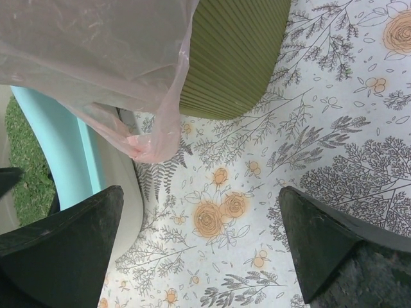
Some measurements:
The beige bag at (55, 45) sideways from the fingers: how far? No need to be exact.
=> 6 cm left
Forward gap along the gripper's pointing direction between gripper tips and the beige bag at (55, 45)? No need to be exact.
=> ~2 cm
